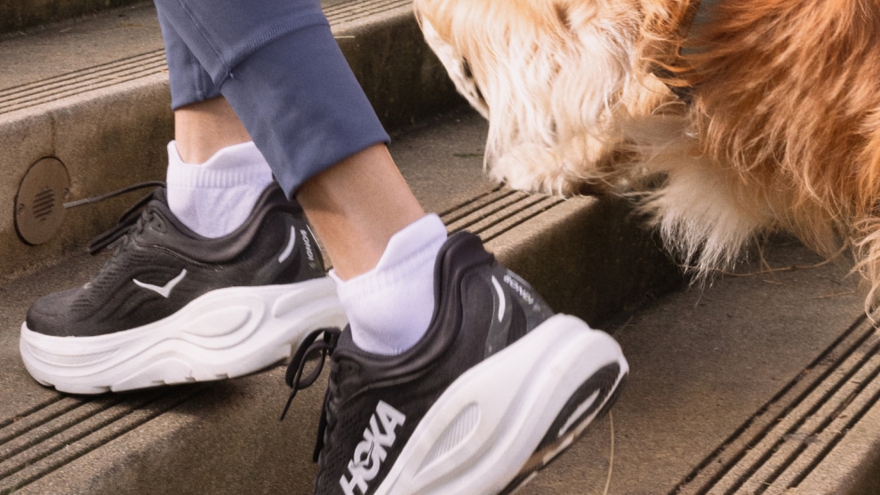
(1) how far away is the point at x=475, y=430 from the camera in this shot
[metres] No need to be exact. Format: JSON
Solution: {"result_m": 1.3}
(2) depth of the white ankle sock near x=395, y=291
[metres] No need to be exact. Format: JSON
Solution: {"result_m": 1.3}
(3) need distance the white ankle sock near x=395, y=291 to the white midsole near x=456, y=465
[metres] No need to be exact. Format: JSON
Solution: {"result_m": 0.1}
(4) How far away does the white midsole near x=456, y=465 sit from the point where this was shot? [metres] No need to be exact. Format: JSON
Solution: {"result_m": 1.3}
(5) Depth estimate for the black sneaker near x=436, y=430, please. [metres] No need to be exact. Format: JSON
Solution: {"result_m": 1.3}
